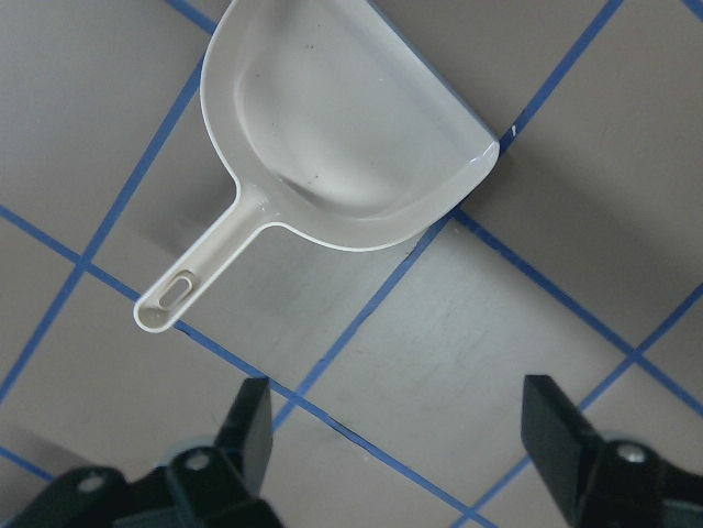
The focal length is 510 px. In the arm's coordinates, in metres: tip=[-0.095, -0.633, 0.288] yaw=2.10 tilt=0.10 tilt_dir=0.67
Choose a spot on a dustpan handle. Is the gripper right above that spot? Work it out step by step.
Dustpan handle: pixel (237, 226)
Going straight down, the gripper lands at: (375, 204)
Error right in the picture: about -0.109 m
Error up in the picture: about -0.006 m
Picture right, in the arm's axes = (cos(yaw), sin(yaw)) = (cos(2.10), sin(2.10)) = (-0.505, 0.863)
Picture up, in the arm's axes = (-sin(yaw), cos(yaw)) = (-0.863, -0.505)
Move = error right * picture right + error up * picture up = -0.109 * (-0.505, 0.863) + (-0.006) * (-0.863, -0.505) = (0.060, -0.091) m
New position = tip + move = (-0.095, -0.633) + (0.060, -0.091) = (-0.035, -0.724) m
Length of the move = sqrt(0.060^2 + (-0.091)^2) = 0.109 m
Lined up (within 0.02 m)? 0.109 >= 0.02, so no
